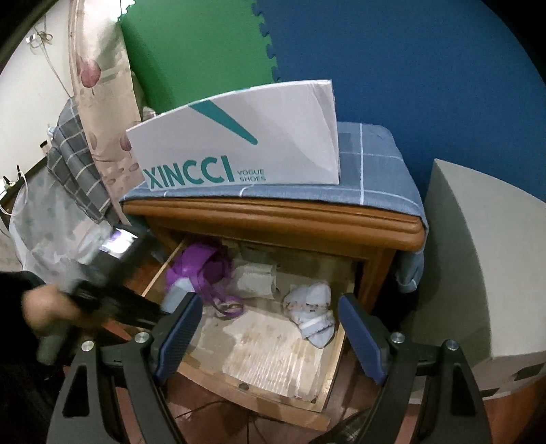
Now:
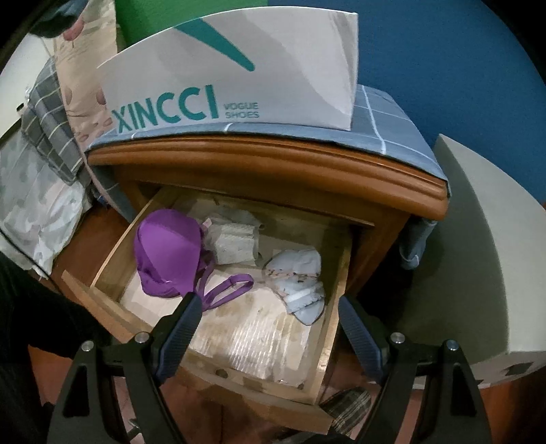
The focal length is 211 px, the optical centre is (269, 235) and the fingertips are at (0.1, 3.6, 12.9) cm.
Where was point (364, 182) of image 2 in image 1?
[348, 229]
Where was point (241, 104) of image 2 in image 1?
[251, 170]
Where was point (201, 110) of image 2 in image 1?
[220, 175]
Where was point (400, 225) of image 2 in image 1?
[390, 259]
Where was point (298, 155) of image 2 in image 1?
[294, 213]
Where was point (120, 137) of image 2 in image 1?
[153, 193]
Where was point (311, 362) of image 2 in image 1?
[323, 380]
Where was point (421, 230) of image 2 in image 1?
[410, 259]
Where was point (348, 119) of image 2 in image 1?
[336, 175]
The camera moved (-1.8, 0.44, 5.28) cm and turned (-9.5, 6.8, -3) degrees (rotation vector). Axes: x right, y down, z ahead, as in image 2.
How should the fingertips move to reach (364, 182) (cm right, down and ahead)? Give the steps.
Match in image 1: (348, 229)
Lens distortion: too large to triangulate
Depth by eye ≈ 13.7 cm
Right of the camera ≈ 6.8 cm
Down from the camera ≈ -3.8 cm
From the fingertips = (right, down, depth) − fingertips = (6.8, -3.8, 13.7) − (0.1, 3.6, 12.9) = (6.7, -7.4, 0.8) cm
Between the fingers? no
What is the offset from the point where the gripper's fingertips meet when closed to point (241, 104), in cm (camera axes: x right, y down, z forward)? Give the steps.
Match in image 1: (251, 170)
Lens distortion: too large to triangulate
Depth by eye ≈ 16.2 cm
Right of the camera ≈ -2.6 cm
Down from the camera ≈ -11.9 cm
From the fingertips = (right, down, depth) − fingertips = (-2.6, -11.9, 16.2) − (0.1, 3.6, 12.9) = (-2.7, -15.5, 3.3) cm
Between the fingers? no
